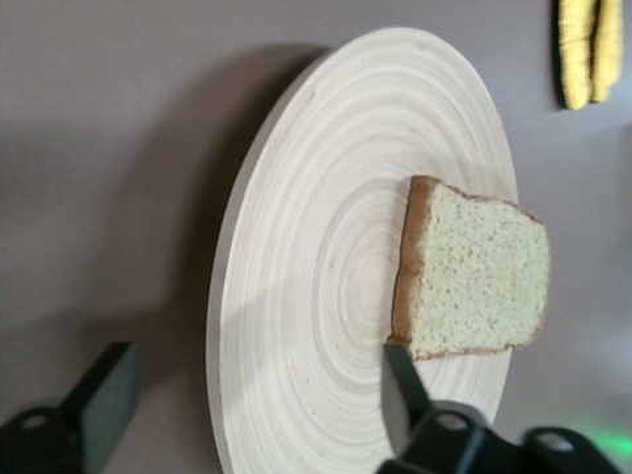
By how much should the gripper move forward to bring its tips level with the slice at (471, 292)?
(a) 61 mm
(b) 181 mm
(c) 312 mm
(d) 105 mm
(b) 181 mm
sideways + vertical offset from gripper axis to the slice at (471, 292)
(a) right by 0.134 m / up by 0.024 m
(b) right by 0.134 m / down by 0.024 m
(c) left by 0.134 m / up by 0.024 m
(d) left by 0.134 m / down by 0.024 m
(b) right by 0.134 m / down by 0.024 m
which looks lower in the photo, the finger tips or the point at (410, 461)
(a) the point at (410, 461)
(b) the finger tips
(a) the point at (410, 461)
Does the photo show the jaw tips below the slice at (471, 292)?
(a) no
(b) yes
(b) yes
